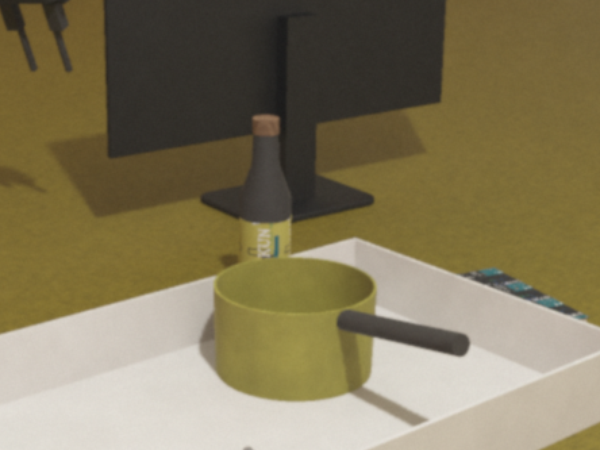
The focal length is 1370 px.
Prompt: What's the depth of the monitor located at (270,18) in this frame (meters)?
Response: 1.91

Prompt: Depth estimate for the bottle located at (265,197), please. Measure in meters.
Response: 1.54

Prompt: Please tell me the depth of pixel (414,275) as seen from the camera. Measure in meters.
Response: 1.56

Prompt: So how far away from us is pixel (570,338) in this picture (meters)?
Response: 1.40

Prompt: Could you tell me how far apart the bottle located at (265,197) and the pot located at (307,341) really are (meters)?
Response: 0.25

